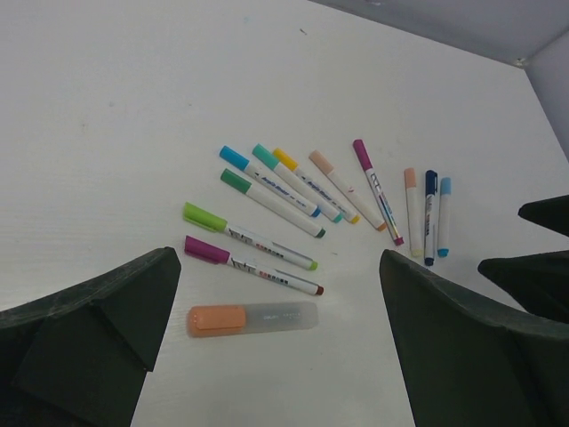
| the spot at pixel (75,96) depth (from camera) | 316 mm. |
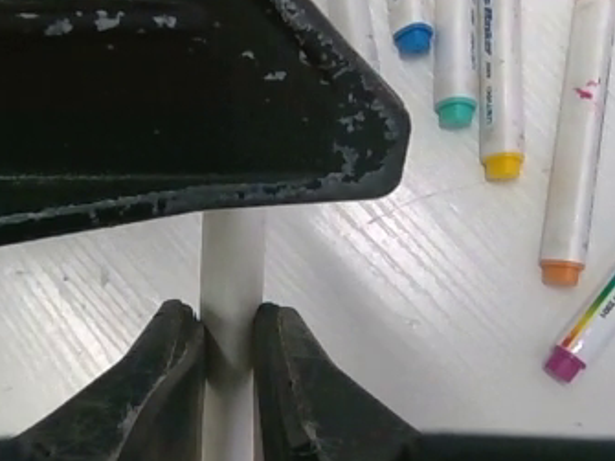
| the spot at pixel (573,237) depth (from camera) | 226 mm. |
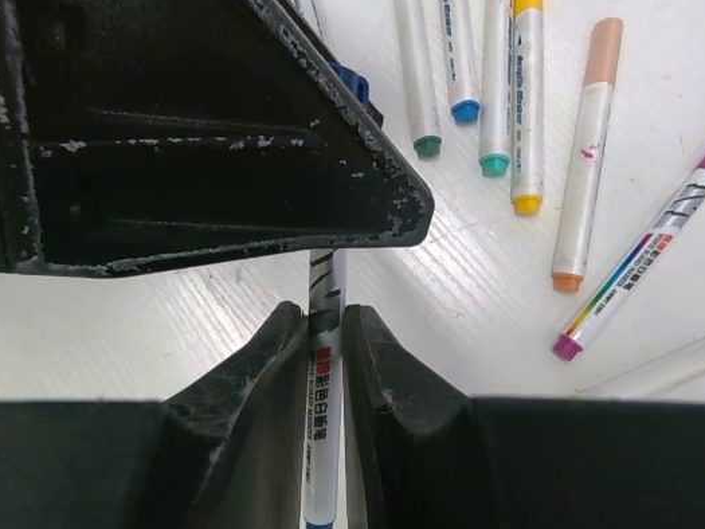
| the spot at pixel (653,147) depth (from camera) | 235 mm. |
